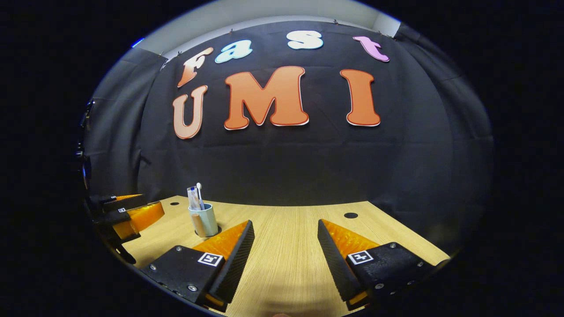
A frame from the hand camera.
Of the two, pixel (366, 219) and pixel (305, 66), the farther is pixel (305, 66).
Checking pixel (325, 213) against pixel (271, 207), the farther from the camera turns out to be pixel (271, 207).
As the crow flies, pixel (378, 190) to pixel (366, 219) is 0.18 meters.
The depth of pixel (378, 190) is 0.48 meters.
The estimated depth of pixel (397, 170) from the camera is 0.46 meters.
